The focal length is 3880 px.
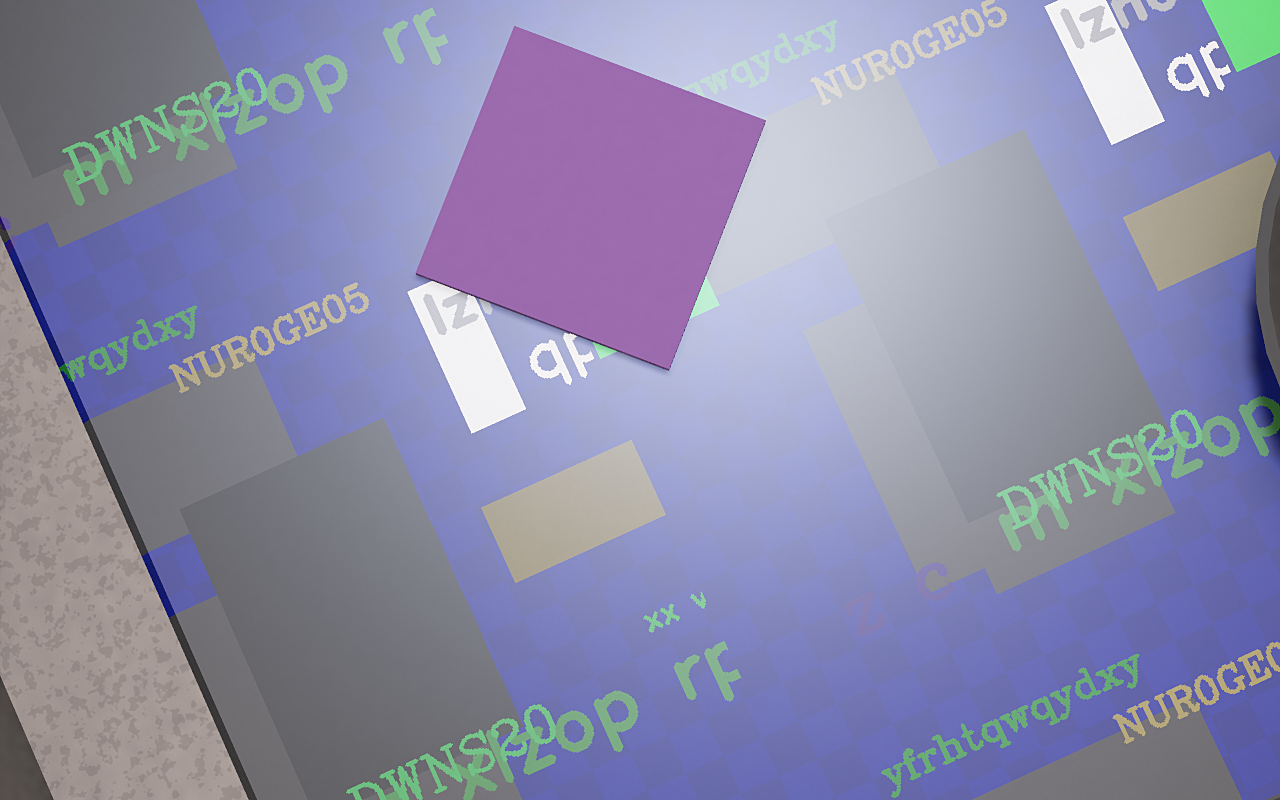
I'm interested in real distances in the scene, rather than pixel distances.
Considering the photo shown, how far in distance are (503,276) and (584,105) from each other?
0.046m

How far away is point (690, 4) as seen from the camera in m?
0.933

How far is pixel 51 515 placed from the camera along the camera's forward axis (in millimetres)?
1705

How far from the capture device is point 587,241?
36.29 inches

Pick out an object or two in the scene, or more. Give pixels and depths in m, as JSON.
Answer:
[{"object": "tile", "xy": [591, 198], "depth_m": 0.923}]

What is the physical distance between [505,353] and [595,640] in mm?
71

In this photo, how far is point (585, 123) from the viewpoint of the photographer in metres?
0.926

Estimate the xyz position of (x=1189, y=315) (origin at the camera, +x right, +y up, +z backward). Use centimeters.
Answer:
(13.0, 2.0, -92.2)

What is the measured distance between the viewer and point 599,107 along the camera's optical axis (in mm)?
927

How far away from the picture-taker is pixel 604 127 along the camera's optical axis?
92.6 centimetres

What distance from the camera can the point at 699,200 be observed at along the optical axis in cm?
92.3

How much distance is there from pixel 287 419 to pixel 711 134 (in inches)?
4.78

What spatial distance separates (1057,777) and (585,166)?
182 mm

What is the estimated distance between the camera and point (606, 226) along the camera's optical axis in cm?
92.2

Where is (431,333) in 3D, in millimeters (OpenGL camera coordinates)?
(-49, 16, -921)
